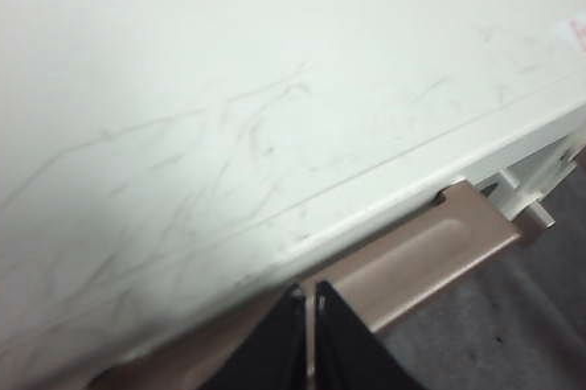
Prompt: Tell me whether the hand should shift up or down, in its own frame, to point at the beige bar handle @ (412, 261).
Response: down

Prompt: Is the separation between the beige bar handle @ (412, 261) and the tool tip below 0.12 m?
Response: yes

